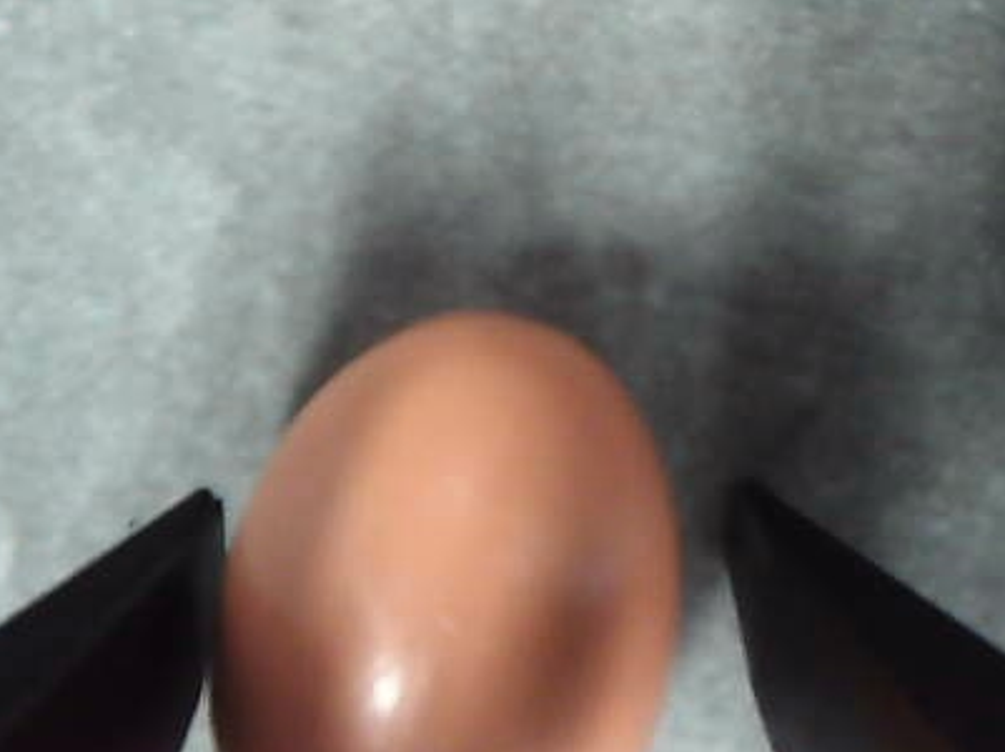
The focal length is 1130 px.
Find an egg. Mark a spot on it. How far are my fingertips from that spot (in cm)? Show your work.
Where the fingertips would meet: at (482, 523), depth ≈ 12.3 cm
Egg: at (449, 600), depth ≈ 9.1 cm
Forward = object depth - fingertip depth = 9.1 - 12.3 = -3.2 cm
Right of the fingertips ≈ -0.3 cm
Down from the fingertips ≈ -0.1 cm
Total distance = √(forward² + right² + down²) = √((-3.2)² + (-0.3)² + (-0.1)²) = 3.2 cm
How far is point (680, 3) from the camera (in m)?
0.124
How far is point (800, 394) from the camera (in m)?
0.123
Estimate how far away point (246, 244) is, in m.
0.133
